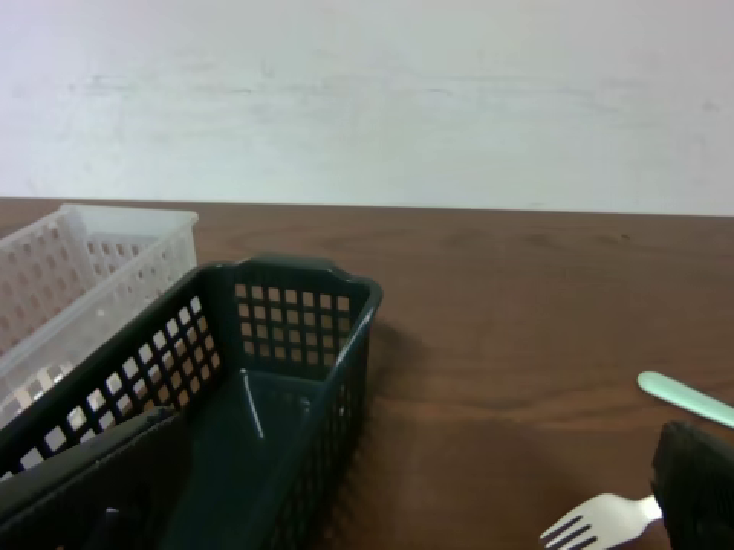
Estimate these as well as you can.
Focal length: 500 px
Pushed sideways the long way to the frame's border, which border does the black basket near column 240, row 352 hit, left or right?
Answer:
right
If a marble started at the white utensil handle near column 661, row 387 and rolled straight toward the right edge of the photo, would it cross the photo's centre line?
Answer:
no
